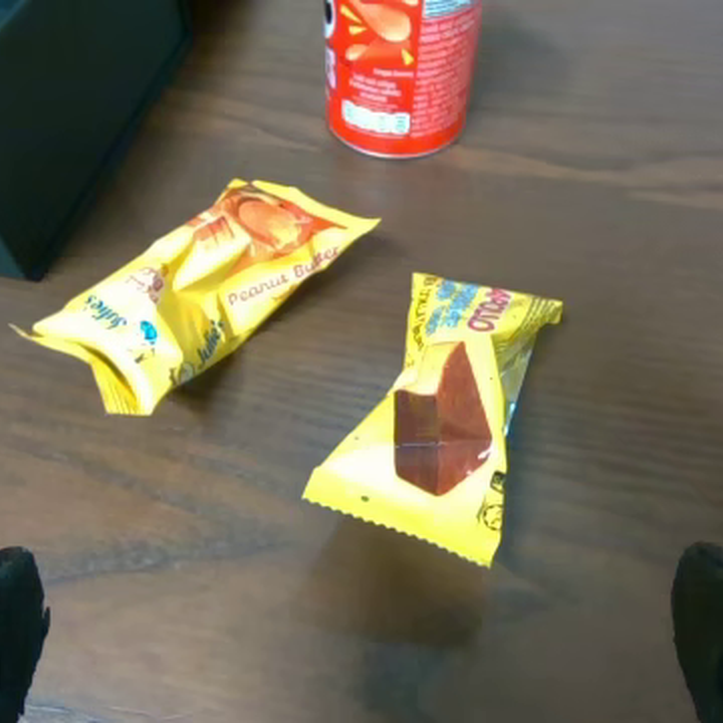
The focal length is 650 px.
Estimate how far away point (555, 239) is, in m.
0.272
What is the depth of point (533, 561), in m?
0.199
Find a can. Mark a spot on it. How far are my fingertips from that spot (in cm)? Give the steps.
Where the fingertips would meet: at (346, 597), depth ≈ 9.5 cm
Can: at (400, 41), depth ≈ 25.1 cm
Ahead = object depth − fingertip depth = 25.1 − 9.5 = 15.6 cm
Right of the fingertips ≈ 2.1 cm
Down from the fingertips ≈ -15.8 cm
Total distance = √(ahead² + right² + down²) = √(15.6² + 2.1² + (-15.8)²) = 22.3 cm
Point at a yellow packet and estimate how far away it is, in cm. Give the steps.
Location: (173, 312)
Edges: (170, 234), (242, 340)
Span in pixels = √((242 − 170)² + (340 − 234)²) = 128 px
Physical span ≈ 4.5 cm
Distance from the camera = focal length × physical span / span in pixels = 650 × 4.5 / 128 = 22.9 cm
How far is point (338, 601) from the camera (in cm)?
19.2
